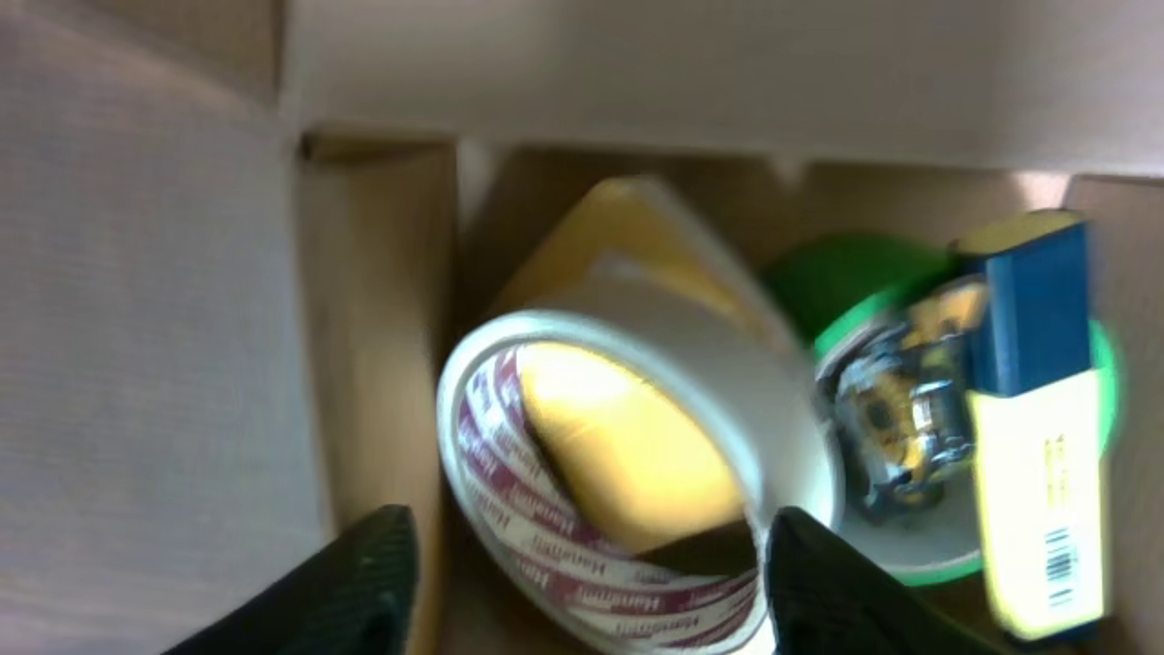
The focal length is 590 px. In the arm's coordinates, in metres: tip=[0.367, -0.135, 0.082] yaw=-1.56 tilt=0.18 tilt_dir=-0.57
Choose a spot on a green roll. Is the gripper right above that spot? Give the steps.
Green roll: at (841, 293)
Where the gripper would land: (553, 348)
Gap right in the image ≈ 0.067 m
Gap up in the image ≈ 0.026 m
Image right, in the arm's axes = (cos(yaw), sin(yaw)) = (cos(-1.56), sin(-1.56)) = (0.011, -1.000)
Image up, in the arm's axes = (-sin(yaw), cos(yaw)) = (1.000, 0.011)
Move = gap right · image right + gap up · image up = 0.067 · (0.011, -1.000) + 0.026 · (1.000, 0.011) = (0.027, -0.067) m
Goal = tip + move = (0.367, -0.135) + (0.027, -0.067) = (0.394, -0.202) m
Length of the move = √(0.027² + (-0.067)²) = 0.072 m
Lined up (within 0.02 m)? 0.072 ≥ 0.02, so no
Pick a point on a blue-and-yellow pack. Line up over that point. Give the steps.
Blue-and-yellow pack: at (1041, 421)
Where the gripper would land: (553, 348)
Gap right in the image ≈ 0.102 m
Gap up in the image ≈ 0.004 m
Image right, in the arm's axes = (cos(yaw), sin(yaw)) = (cos(-1.56), sin(-1.56)) = (0.011, -1.000)
Image up, in the arm's axes = (-sin(yaw), cos(yaw)) = (1.000, 0.011)
Move = gap right · image right + gap up · image up = 0.102 · (0.011, -1.000) + 0.004 · (1.000, 0.011) = (0.005, -0.102) m
Goal = tip + move = (0.367, -0.135) + (0.005, -0.102) = (0.372, -0.237) m
Length of the move = √(0.005² + (-0.102)²) = 0.102 m
Lined up to begin with (within 0.02 m)? 0.102 ≥ 0.02, so no
